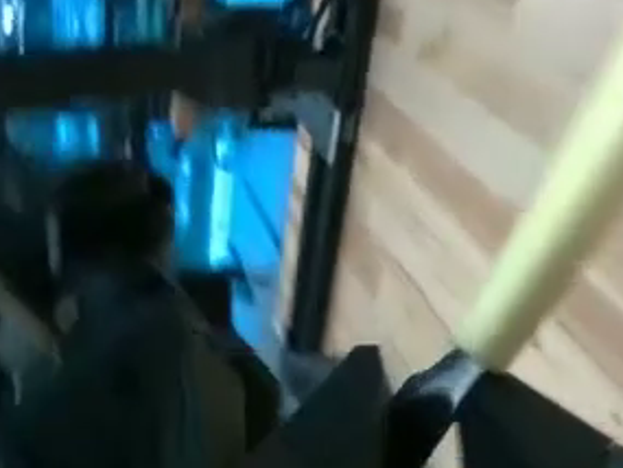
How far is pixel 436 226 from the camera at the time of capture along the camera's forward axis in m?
0.534

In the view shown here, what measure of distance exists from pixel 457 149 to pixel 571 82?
13.1cm

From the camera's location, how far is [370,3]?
64.0cm

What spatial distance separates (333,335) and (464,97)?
0.356 meters

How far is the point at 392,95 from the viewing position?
0.619m

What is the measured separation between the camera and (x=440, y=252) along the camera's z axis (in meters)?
0.530

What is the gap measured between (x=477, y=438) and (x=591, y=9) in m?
0.336

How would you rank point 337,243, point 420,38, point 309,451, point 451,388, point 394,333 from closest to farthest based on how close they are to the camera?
point 309,451
point 451,388
point 420,38
point 394,333
point 337,243

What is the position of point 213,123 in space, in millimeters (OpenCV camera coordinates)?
(-82, -93, 608)

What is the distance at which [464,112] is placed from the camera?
1.622 feet

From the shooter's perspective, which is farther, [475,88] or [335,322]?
[335,322]

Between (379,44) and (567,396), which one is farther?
(379,44)

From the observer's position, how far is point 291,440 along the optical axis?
7.5cm

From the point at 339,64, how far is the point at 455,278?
25.6 cm

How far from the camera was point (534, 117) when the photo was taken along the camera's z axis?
0.415 metres

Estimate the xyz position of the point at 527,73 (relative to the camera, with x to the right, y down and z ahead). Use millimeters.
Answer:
(130, -96, 420)

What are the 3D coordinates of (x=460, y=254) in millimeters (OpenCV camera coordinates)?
(107, 15, 500)

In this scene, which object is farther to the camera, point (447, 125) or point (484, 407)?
point (447, 125)

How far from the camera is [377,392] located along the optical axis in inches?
3.51

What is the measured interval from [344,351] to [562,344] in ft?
1.210

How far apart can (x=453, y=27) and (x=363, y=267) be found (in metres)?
0.256

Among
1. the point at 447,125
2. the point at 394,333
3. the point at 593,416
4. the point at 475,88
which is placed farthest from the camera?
the point at 394,333

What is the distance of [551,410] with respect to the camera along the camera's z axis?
0.269 feet
